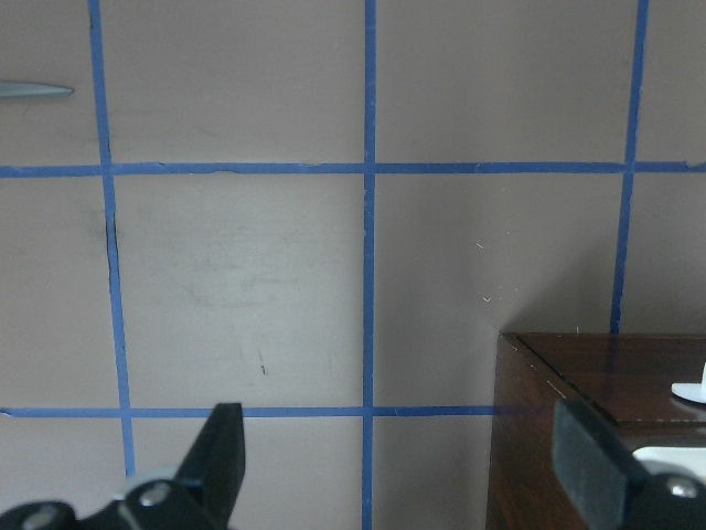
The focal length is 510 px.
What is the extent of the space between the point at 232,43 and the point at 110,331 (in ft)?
0.964

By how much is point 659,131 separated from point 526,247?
0.526 ft

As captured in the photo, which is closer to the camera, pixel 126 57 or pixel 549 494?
pixel 549 494

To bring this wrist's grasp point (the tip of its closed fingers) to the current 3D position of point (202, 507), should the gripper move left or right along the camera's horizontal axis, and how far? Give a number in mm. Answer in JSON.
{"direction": "left", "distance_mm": 44}

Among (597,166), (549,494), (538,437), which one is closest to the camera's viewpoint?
(549,494)

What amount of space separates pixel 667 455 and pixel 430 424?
239mm

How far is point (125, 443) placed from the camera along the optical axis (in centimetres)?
50.4

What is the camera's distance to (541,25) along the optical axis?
46.0cm

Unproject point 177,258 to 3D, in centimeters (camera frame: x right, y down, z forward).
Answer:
(-17.1, -0.5, 48.4)

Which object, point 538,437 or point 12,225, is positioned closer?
point 538,437

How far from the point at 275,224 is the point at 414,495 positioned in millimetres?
302

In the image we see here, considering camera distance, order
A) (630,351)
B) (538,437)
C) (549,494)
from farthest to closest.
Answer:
(630,351)
(538,437)
(549,494)

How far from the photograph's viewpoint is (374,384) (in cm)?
49.8

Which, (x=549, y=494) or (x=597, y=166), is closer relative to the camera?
(x=549, y=494)

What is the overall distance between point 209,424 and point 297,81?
1.291 ft

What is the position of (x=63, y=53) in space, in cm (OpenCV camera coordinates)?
(-26.8, -19.1, 46.2)

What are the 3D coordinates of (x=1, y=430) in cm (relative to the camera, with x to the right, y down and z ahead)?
(-35.2, 16.4, 50.1)

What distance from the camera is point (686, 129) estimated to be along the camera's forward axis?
0.471 metres

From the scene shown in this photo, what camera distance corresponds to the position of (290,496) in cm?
51.0

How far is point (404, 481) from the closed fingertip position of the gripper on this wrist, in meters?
0.385

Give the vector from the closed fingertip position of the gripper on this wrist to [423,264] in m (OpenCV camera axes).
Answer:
(0.050, -0.058, 0.324)

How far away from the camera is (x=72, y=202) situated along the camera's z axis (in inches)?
18.78

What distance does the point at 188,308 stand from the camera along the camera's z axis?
0.489 m

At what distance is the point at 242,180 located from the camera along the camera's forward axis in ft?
1.560

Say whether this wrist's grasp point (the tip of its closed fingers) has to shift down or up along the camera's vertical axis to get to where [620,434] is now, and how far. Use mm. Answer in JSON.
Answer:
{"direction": "down", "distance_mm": 45}

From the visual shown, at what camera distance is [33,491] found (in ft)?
1.671

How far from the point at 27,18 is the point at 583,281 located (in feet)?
1.864
